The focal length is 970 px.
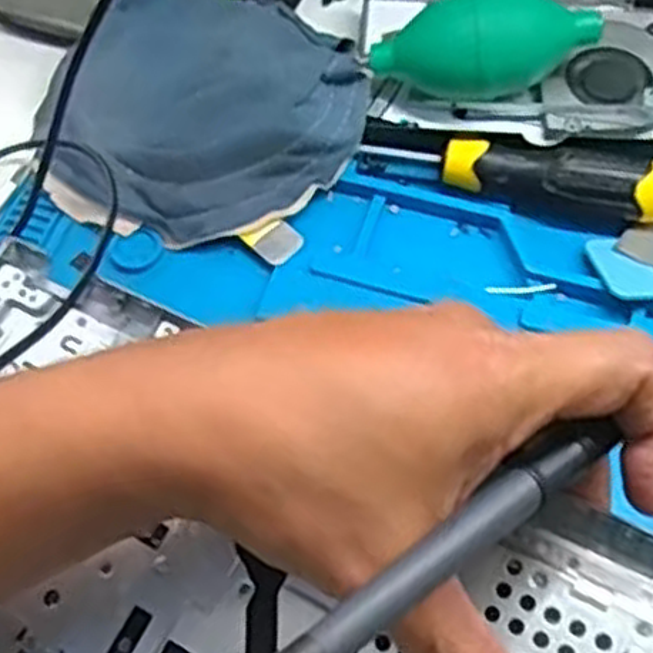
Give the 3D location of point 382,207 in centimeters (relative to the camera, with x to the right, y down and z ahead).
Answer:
(2.7, -5.7, 46.1)

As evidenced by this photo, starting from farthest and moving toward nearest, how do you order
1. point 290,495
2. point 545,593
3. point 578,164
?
1. point 578,164
2. point 545,593
3. point 290,495

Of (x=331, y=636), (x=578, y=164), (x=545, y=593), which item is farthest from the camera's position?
(x=578, y=164)

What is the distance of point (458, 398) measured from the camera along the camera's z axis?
0.838ft

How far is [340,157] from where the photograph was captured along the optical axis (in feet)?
1.50

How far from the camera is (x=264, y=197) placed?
1.487ft

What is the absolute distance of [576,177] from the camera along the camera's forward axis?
44.0 centimetres

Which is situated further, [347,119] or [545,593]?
[347,119]

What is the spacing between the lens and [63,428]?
0.25m

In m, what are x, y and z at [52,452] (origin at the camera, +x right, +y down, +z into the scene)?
(-0.072, 0.033, 0.252)

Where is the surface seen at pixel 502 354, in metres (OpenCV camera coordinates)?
(0.047, 0.007, 0.261)

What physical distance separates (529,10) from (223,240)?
175 millimetres

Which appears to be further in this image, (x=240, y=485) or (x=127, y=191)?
(x=127, y=191)

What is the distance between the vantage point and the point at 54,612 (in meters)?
0.33

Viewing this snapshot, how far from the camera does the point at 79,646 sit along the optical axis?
326 millimetres

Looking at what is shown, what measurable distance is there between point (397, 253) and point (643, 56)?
0.17 meters

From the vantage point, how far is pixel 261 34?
490 millimetres

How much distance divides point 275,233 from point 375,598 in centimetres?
23.8

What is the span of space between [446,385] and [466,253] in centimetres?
20.4

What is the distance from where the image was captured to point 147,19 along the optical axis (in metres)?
0.49

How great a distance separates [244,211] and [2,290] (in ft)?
0.39

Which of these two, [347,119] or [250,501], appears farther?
[347,119]

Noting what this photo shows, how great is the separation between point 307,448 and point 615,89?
31.4 centimetres
